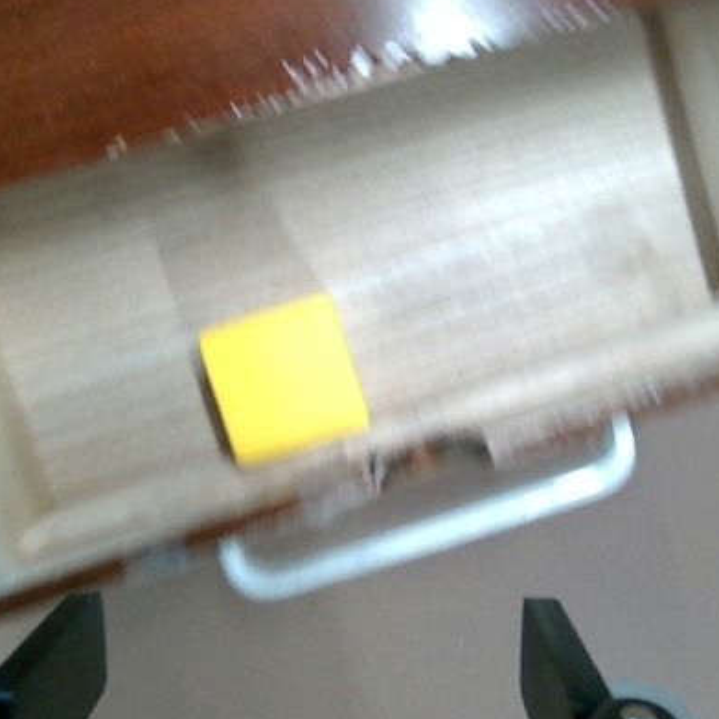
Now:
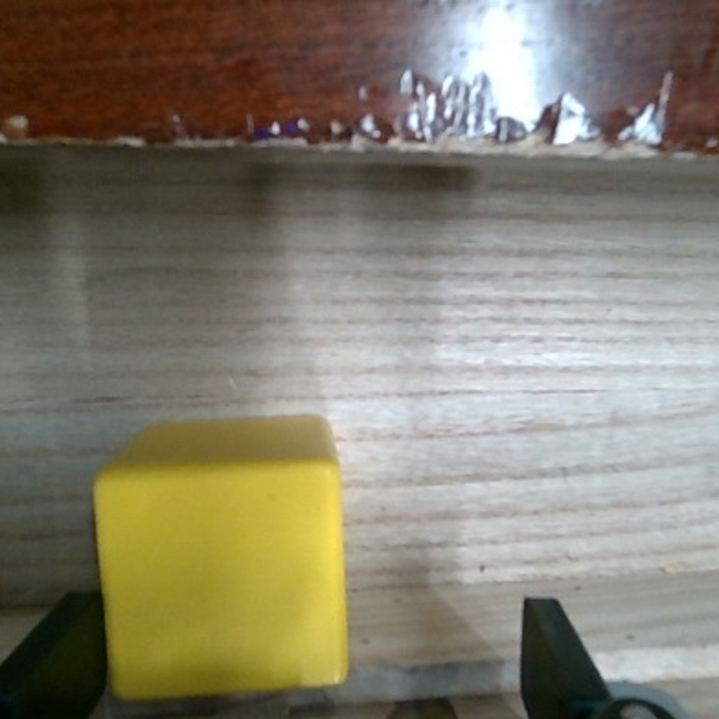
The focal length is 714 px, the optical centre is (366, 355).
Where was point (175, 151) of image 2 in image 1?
[182, 145]
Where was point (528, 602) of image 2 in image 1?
on the gripper
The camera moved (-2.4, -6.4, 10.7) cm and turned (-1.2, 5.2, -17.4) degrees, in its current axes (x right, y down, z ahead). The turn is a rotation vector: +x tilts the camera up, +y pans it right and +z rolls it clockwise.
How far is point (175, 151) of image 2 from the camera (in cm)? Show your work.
Same point in image 1: (182, 145)
Lens distortion: small
Corrected for the turn = (182, 145) rotated by (1.2, -5.2, 17.4) degrees = (187, 67)
Disparity in y = 67 - 151 = -84 px
Pixels from centre = 67 - 355 = -288 px
Depth = (focal length * move down - pixels from centre * move ahead) / disparity = (714 * (-6.4) - (-288) * 10.7) / (-84) = (-4569.6 - (-3081.6)) / (-84) = -1488 / (-84) = 17.7 cm
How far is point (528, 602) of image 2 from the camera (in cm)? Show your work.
Same point in image 1: it moves with the camera, so can't triangulate
Estimated depth ≈ 14.3 cm
